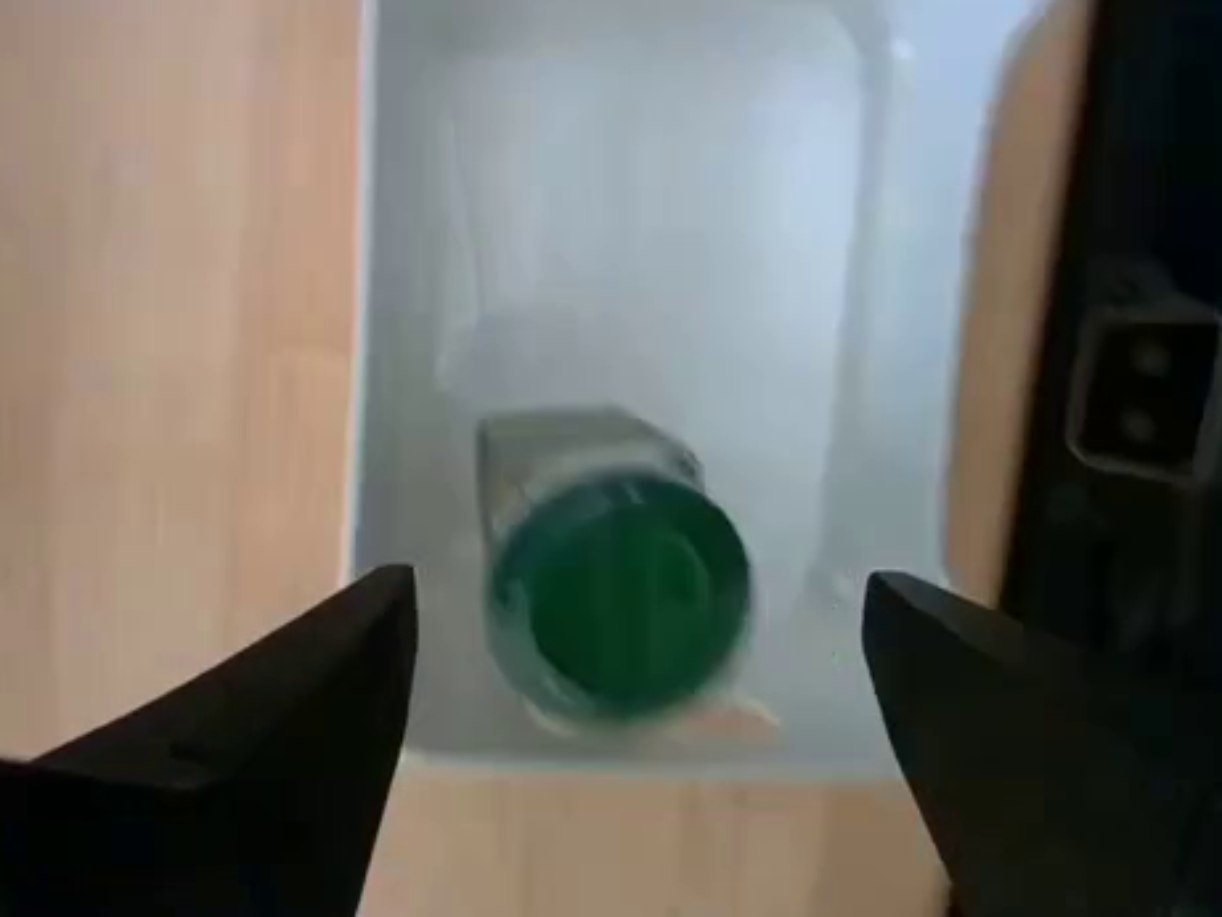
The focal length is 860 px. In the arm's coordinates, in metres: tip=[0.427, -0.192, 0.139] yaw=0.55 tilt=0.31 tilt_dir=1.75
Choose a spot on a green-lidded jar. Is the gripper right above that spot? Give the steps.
Green-lidded jar: pixel (613, 589)
Spot straight below the gripper: (588, 570)
Gap right in the picture ≈ 0.004 m
Gap up in the picture ≈ -0.003 m
Picture right, in the arm's axes = (cos(yaw), sin(yaw)) = (cos(0.55), sin(0.55)) = (0.853, 0.523)
Picture up, in the arm's axes = (-sin(yaw), cos(yaw)) = (-0.523, 0.853)
Move = gap right * picture right + gap up * picture up = 0.004 * (0.853, 0.523) + (-0.003) * (-0.523, 0.853) = (0.005, 0.000) m
Target = tip + move = (0.427, -0.192) + (0.005, 0.000) = (0.432, -0.192) m
Length of the move = sqrt(0.005^2 + 0.000^2) = 0.005 m
Lined up (within 0.02 m)? 0.005 < 0.02, so yes
